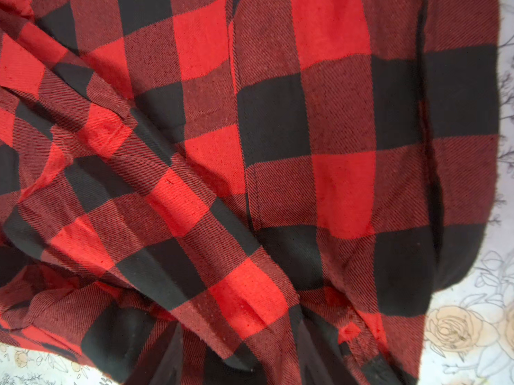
How far must I push the gripper forward so the fingertips line up with the cloth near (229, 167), in mm? Return JSON. -> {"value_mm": 78}
What lateral offset do the fingertips have to make up to be aligned with the cloth, in mm? Return JSON. Use signs: + is right. -> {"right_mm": -5}
Wrist camera view: which way, up or down, to aim the gripper at the cloth? Return JSON. -> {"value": "up"}
